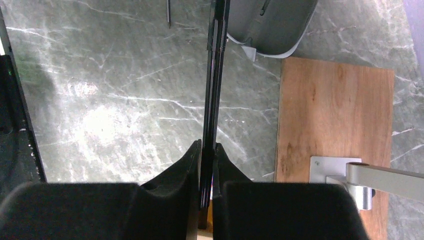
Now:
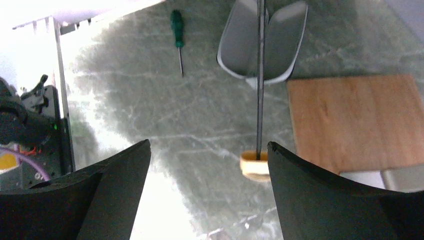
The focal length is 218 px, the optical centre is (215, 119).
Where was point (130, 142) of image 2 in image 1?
[102, 99]
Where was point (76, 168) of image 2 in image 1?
[33, 123]
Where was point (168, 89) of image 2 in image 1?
[150, 39]
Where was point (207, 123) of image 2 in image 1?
[193, 90]
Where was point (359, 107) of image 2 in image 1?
[342, 96]
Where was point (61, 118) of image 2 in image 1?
[2, 54]
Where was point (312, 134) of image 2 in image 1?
[296, 117]
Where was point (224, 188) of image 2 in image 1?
hidden
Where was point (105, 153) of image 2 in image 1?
[71, 109]
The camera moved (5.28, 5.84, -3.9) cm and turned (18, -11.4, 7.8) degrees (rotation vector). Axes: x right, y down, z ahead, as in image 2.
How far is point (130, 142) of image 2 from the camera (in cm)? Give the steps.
In image 1: (102, 99)
Lens distortion: small
With the camera's turn undone = (102, 99) rotated by (-18, 11.4, -7.8) degrees = (153, 179)
Shift in y = 179 - 142 = 37 px
Pixels from centre = 179 - 119 = 60 px
Depth = (focal length * move down - pixels from centre * move ahead) / shift = (218 * 5.84 - 60 * (-3.9)) / 37 = (1273.12 - (-234)) / 37 = 1507.12 / 37 = 40.7 cm
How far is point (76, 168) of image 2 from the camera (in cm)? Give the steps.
In image 1: (33, 123)
Lens distortion: small
With the camera's turn undone = (33, 123) rotated by (-18, 11.4, -7.8) degrees = (94, 210)
Shift in y = 210 - 168 = 42 px
Pixels from centre = 210 - 119 = 91 px
Depth = (focal length * move down - pixels from centre * move ahead) / shift = (218 * 5.84 - 91 * (-3.9)) / 42 = (1273.12 - (-354.9)) / 42 = 1628.02 / 42 = 38.8 cm
